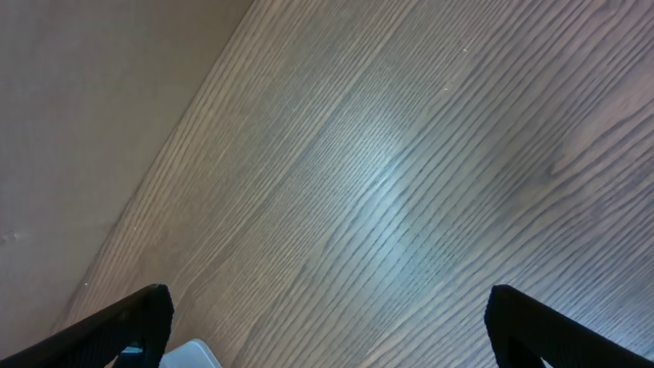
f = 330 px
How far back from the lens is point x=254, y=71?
Roughly 16.0 inches from the viewpoint.
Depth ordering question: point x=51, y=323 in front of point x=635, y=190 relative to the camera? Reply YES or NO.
NO
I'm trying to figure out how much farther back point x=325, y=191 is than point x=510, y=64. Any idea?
It's 2.6 inches farther away.
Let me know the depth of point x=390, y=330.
The camera is 14.3 inches from point x=390, y=330.
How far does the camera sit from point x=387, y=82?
About 13.9 inches from the camera.
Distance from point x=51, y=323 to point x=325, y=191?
Best guess: 21.0 inches.
